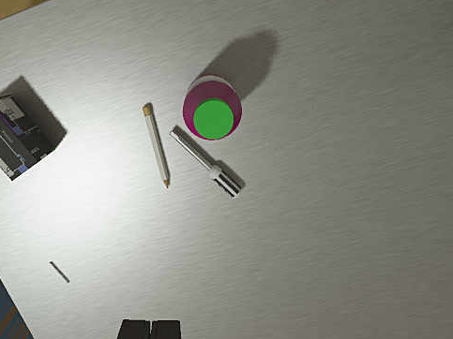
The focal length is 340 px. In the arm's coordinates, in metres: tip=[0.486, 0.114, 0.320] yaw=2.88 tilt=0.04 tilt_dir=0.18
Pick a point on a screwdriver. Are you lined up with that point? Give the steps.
Screwdriver: pixel (212, 169)
Spot straight below the gripper: (185, 132)
Offset right in the image ≈ 0.031 m
Offset up in the image ≈ -0.037 m
Image right, in the arm's axes = (cos(yaw), sin(yaw)) = (cos(2.88), sin(2.88)) = (-0.966, 0.259)
Image up, in the arm's axes = (-sin(yaw), cos(yaw)) = (-0.259, -0.966)
Move = offset right × image right + offset up × image up = 0.031 × (-0.966, 0.259) + (-0.037) × (-0.259, -0.966) = (-0.020, 0.044) m
New position = tip + move = (0.486, 0.114) + (-0.020, 0.044) = (0.466, 0.158) m
Distance to move = √((-0.020)² + 0.044²) = 0.048 m
Lined up (within 0.02 m)? 0.048 ≥ 0.02, so no
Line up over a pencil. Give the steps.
Pencil: pixel (156, 144)
Spot straight below the gripper: (185, 132)
Offset right in the image ≈ -0.030 m
Offset up in the image ≈ -0.012 m
Image right, in the arm's axes = (cos(yaw), sin(yaw)) = (cos(2.88), sin(2.88)) = (-0.966, 0.259)
Image up, in the arm's axes = (-sin(yaw), cos(yaw)) = (-0.259, -0.966)
Move = offset right × image right + offset up × image up = -0.030 × (-0.966, 0.259) + (-0.012) × (-0.259, -0.966) = (0.032, 0.004) m
New position = tip + move = (0.486, 0.114) + (0.032, 0.004) = (0.518, 0.118) m
Distance to move = √(0.032² + 0.004²) = 0.032 m
Lined up before the move (within 0.02 m)? 0.032 ≥ 0.02, so no
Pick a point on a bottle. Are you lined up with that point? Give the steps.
Bottle: pixel (212, 108)
Spot straight below the gripper: (185, 132)
Offset right in the image ≈ 0.025 m
Offset up in the image ≈ 0.046 m
Image right, in the arm's axes = (cos(yaw), sin(yaw)) = (cos(2.88), sin(2.88)) = (-0.966, 0.259)
Image up, in the arm's axes = (-sin(yaw), cos(yaw)) = (-0.259, -0.966)
Move = offset right × image right + offset up × image up = 0.025 × (-0.966, 0.259) + 0.046 × (-0.259, -0.966) = (-0.036, -0.038) m
New position = tip + move = (0.486, 0.114) + (-0.036, -0.038) = (0.450, 0.076) m
Distance to move = √((-0.036)² + (-0.038)²) = 0.052 m
Lined up (within 0.02 m)? 0.052 ≥ 0.02, so no
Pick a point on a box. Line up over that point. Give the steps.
Box: pixel (7, 135)
Spot straight below the gripper: (185, 132)
Offset right in the image ≈ -0.170 m
Offset up in the image ≈ 0.004 m
Image right, in the arm's axes = (cos(yaw), sin(yaw)) = (cos(2.88), sin(2.88)) = (-0.966, 0.259)
Image up, in the arm's axes = (-sin(yaw), cos(yaw)) = (-0.259, -0.966)
Move = offset right × image right + offset up × image up = -0.170 × (-0.966, 0.259) + 0.004 × (-0.259, -0.966) = (0.163, -0.048) m
New position = tip + move = (0.486, 0.114) + (0.163, -0.048) = (0.649, 0.066) m
Distance to move = √(0.163² + (-0.048)²) = 0.170 m
Lined up before the move (within 0.02 m)? 0.170 ≥ 0.02, so no
